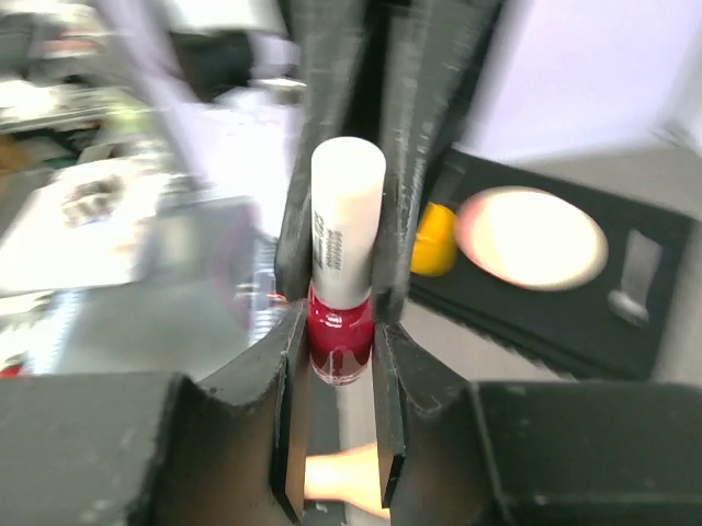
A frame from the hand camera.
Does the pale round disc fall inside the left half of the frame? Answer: no
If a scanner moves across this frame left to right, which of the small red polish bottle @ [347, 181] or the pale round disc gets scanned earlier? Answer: the small red polish bottle
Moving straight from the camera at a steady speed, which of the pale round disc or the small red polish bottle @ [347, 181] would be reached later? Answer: the pale round disc
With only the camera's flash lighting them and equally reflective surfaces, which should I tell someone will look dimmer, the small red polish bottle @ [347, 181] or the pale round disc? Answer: the pale round disc
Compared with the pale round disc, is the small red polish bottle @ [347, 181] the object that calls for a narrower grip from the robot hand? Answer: yes
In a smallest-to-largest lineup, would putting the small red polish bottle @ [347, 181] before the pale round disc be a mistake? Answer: no
